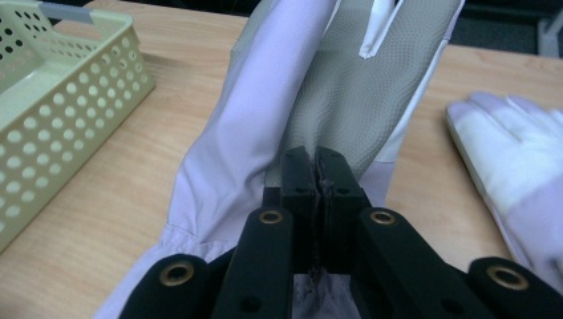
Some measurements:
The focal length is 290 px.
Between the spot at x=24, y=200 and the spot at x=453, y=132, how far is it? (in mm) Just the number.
380
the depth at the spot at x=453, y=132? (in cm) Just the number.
26
